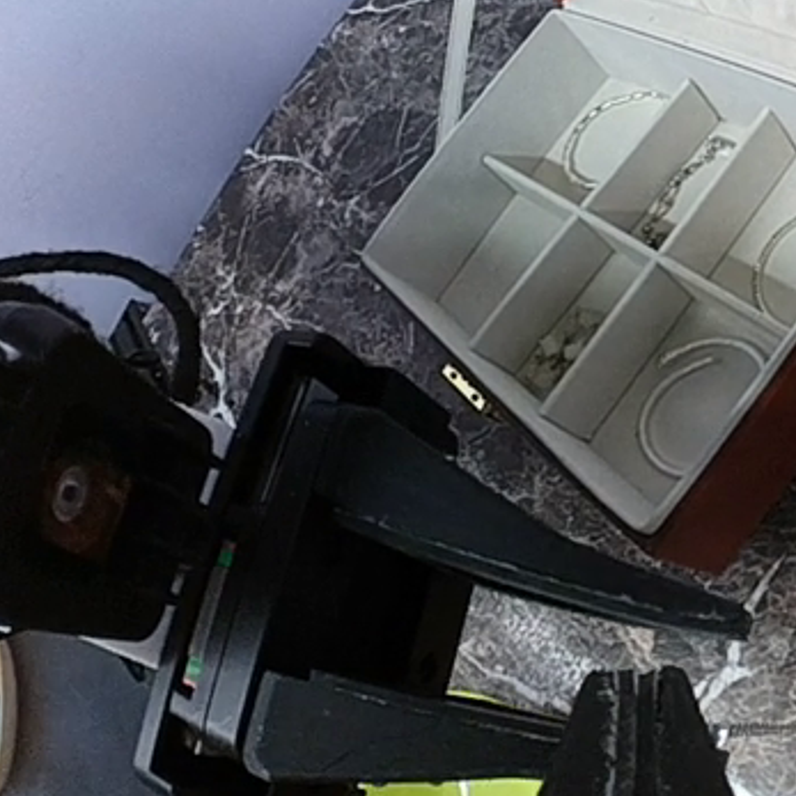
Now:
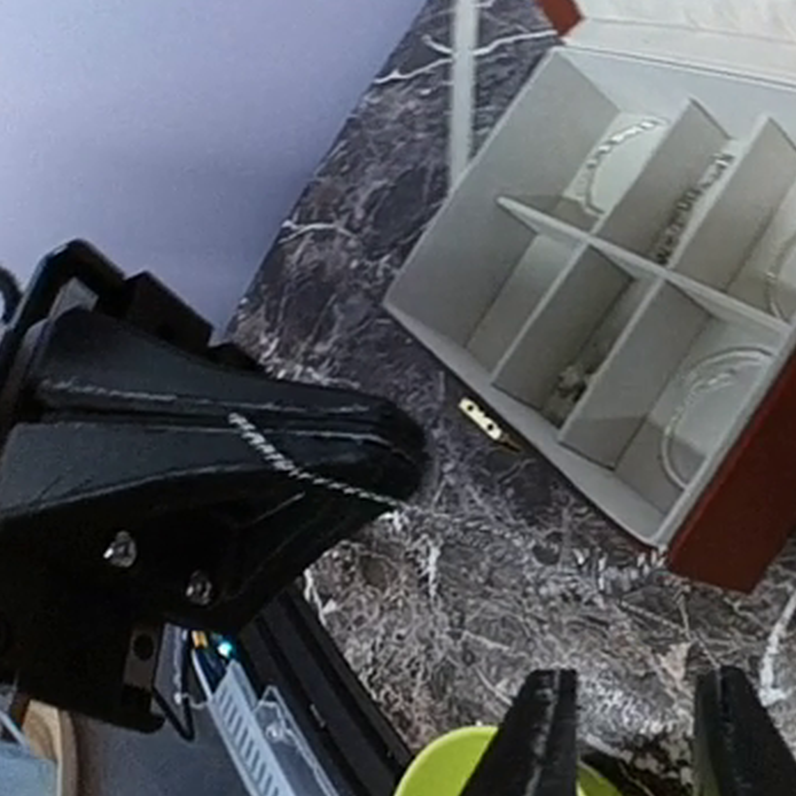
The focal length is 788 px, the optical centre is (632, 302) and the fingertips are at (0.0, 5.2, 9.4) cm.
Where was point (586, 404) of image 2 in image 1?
[570, 380]
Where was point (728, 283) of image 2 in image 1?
[713, 269]
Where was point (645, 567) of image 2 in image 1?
[618, 541]
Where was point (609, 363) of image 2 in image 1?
[596, 341]
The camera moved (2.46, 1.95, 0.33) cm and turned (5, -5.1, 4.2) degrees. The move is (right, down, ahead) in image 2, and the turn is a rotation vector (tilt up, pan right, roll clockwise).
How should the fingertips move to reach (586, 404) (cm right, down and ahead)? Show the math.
In image 1: (570, 380)
Lens distortion: small
Without the rotation = (570, 380) rotated by (-5, 5.1, -4.2) degrees = (648, 452)
Shift in x = 648 - 586 = 62 px
Pixels from centre = 648 - 632 = 16 px
Depth = (focal length * move right - pixels from centre * move ahead) / shift = (788 * 2.46 - 16 * 0.33) / 62 = (1938.48 - 5.28) / 62 = 1933.2 / 62 = 31.2 cm
Right of the camera = (x - centre x) * depth / focal length = (586 - 632) * 31.2 / 788 = -1.8 cm
Down from the camera = (y - centre y) * depth / focal length = (404 - 302) * 31.2 / 788 = 4.0 cm
From the fingertips = (right, down, depth) - fingertips = (-1.8, 4.0, 31.2) - (0.0, 5.2, 9.4) = (-1.8, -1.2, 21.8) cm
Between the fingers? no
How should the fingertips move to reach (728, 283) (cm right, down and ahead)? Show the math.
In image 1: (713, 269)
Lens distortion: small
Without the rotation = (713, 269) rotated by (-5, 5.1, -4.2) degrees = (785, 329)
Shift in x = 785 - 728 = 57 px
Pixels from centre = 785 - 632 = 153 px
Depth = (focal length * move right - pixels from centre * move ahead) / shift = (788 * 2.46 - 153 * 0.33) / 57 = (1938.48 - 50.49) / 57 = 1887.99 / 57 = 33.1 cm
Right of the camera = (x - centre x) * depth / focal length = (728 - 632) * 33.1 / 788 = 4.0 cm
Down from the camera = (y - centre y) * depth / focal length = (283 - 302) * 33.1 / 788 = -0.8 cm
From the fingertips = (right, down, depth) - fingertips = (4.0, -0.8, 33.1) - (0.0, 5.2, 9.4) = (4.0, -6.0, 23.7) cm
Between the fingers? no
